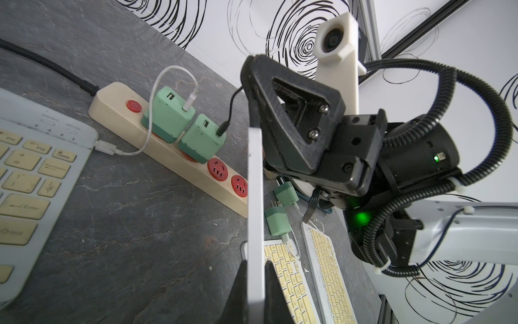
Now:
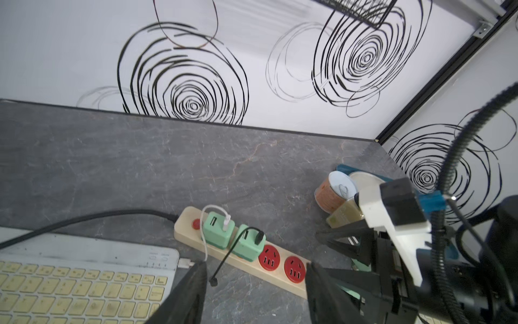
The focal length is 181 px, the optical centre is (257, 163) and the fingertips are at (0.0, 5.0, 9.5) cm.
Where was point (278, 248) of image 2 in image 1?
[226, 166]
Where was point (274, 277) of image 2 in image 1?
[221, 186]
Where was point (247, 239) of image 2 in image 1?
[207, 128]
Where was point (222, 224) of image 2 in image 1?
[183, 101]
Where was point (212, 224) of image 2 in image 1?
[169, 98]
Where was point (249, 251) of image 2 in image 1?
[208, 142]
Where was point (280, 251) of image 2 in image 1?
[227, 168]
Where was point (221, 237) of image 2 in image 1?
[179, 116]
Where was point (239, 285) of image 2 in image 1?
[180, 192]
